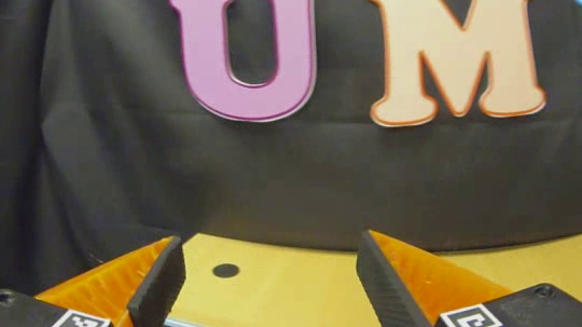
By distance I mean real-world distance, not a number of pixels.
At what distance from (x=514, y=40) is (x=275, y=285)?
2.112ft

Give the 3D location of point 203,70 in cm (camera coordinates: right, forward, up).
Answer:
(-16.9, 62.3, 19.9)

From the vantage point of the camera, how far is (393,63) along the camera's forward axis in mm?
529

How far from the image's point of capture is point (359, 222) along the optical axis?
67.9 cm

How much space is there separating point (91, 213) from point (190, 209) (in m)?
0.28

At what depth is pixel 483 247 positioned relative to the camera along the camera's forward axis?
2.089ft

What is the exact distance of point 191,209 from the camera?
78.5 centimetres

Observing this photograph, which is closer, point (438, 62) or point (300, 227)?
point (438, 62)

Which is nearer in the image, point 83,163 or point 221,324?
point 221,324

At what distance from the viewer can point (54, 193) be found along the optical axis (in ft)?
2.44

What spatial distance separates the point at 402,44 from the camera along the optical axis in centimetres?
51.2

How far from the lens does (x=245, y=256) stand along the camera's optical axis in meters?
0.72

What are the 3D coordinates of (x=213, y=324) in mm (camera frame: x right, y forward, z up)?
(-115, 500, -305)

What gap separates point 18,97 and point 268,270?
71.6 cm

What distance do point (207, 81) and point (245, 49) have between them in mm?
107

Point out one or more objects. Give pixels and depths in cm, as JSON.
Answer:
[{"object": "wooden table", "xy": [288, 290], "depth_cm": 59.7}]

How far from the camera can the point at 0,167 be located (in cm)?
59.7
